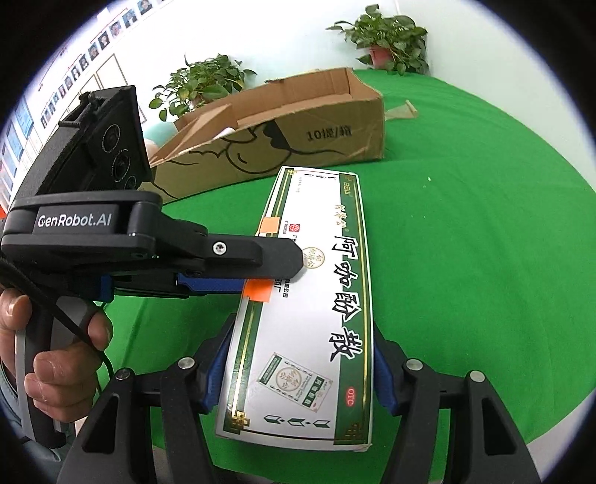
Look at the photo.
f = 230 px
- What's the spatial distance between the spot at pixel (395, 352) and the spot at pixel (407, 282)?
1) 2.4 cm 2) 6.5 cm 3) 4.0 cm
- 2
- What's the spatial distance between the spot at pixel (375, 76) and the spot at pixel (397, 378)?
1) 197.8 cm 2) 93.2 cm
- 2
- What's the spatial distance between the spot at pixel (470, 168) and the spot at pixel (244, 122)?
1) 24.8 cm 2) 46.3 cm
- 2
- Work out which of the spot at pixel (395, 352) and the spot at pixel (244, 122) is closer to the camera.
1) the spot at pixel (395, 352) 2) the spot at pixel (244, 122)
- 1
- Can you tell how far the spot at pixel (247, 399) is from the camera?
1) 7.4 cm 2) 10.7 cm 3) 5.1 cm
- 1
